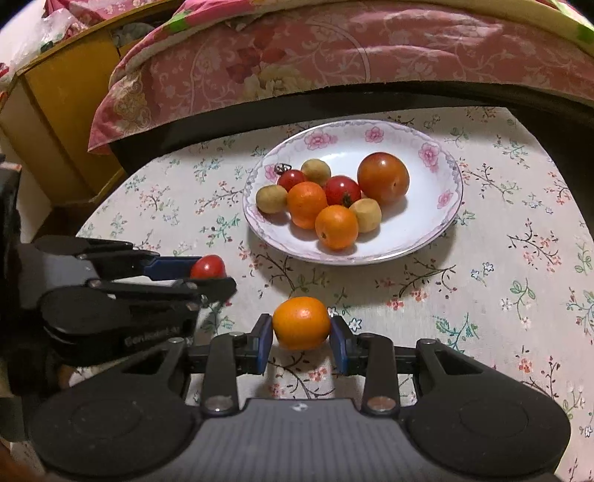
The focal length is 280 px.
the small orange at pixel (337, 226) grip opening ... 29 mm.
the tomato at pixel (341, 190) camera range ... 204 mm.
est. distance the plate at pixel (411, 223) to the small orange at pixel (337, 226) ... 63 mm.
